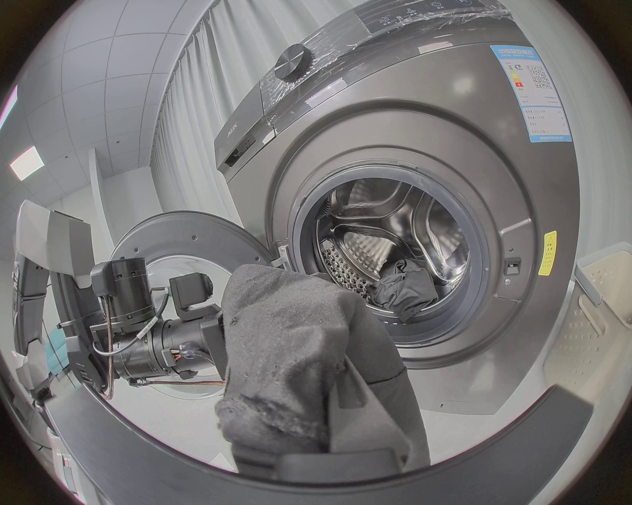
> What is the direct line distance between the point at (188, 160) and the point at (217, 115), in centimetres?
About 80.6 centimetres
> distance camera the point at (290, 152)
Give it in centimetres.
About 24.0 centimetres
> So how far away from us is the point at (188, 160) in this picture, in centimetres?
About 143.1 centimetres
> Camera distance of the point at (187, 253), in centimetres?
About 27.6 centimetres
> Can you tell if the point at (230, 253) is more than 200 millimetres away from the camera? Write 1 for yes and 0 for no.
1
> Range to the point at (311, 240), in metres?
About 0.362 metres
